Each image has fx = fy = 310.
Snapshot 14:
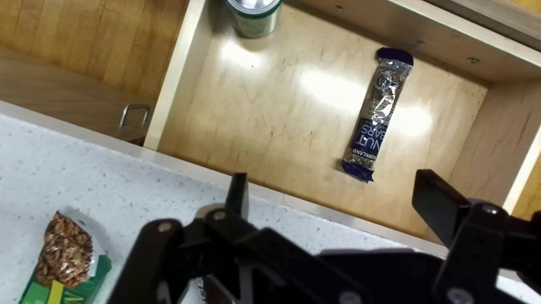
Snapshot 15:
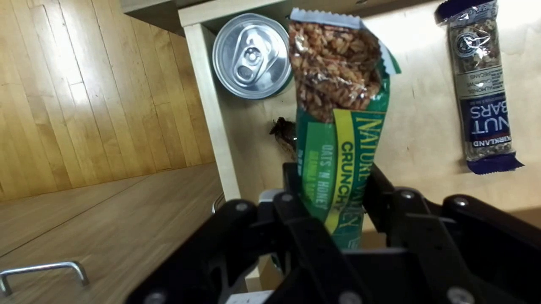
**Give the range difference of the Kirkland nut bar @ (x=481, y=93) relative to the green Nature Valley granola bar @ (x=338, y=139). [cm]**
13.2cm.

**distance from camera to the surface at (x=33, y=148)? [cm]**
115.7cm.

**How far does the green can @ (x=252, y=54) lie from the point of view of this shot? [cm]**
20.1cm.

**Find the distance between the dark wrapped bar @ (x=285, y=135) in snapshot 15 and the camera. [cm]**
29.0cm.

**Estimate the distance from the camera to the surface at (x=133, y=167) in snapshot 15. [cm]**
112.0cm.

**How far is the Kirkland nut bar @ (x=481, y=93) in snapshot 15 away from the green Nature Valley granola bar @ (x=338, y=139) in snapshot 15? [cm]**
20.6cm.

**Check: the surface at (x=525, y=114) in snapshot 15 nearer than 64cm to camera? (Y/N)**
Y.

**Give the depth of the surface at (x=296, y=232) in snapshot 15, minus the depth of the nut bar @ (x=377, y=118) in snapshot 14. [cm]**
-26.9cm.

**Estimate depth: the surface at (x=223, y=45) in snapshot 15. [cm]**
20.3cm.

